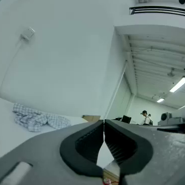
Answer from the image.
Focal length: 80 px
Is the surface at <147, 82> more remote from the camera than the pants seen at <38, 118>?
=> yes
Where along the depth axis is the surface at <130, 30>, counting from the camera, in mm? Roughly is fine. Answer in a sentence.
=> From where the picture was taken, the surface at <130, 30> is about 993 millimeters away.
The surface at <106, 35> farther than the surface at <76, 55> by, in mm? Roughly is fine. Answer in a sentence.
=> The depth gap between the surface at <76, 55> and the farther surface at <106, 35> is 232 millimeters.
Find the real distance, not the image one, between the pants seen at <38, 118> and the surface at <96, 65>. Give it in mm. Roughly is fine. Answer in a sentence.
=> Measured in 3D, the distance from the pants seen at <38, 118> to the surface at <96, 65> is 978 millimeters.
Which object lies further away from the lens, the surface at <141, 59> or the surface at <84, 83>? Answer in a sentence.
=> In this photo, of the surface at <141, 59> and the surface at <84, 83>, the more distant one is the surface at <141, 59>.
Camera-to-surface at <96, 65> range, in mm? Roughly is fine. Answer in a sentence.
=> From where the picture was taken, the surface at <96, 65> is about 1108 millimeters away.
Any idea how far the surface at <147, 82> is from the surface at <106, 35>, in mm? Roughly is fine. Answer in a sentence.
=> Taking depth into account, the surface at <147, 82> and the surface at <106, 35> are 3062 millimeters apart.
